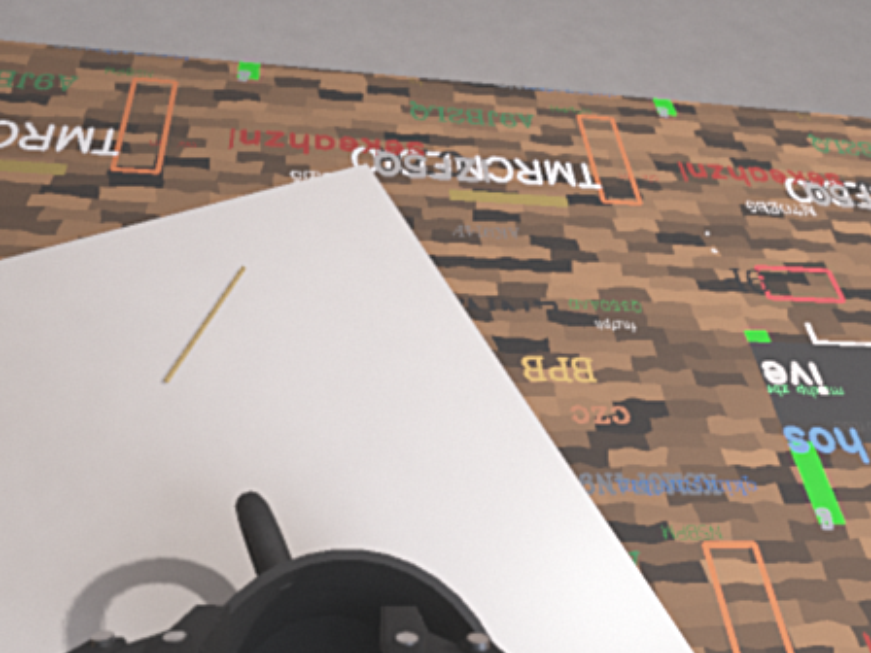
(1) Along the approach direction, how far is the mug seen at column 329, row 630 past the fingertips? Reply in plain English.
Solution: I'd say 10.2 centimeters.
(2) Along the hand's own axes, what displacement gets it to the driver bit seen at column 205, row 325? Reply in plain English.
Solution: Head 7.4 centimeters left, 8.3 centimeters up and 17.2 centimeters forward.
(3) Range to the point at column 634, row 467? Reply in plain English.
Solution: About 32.1 centimeters.
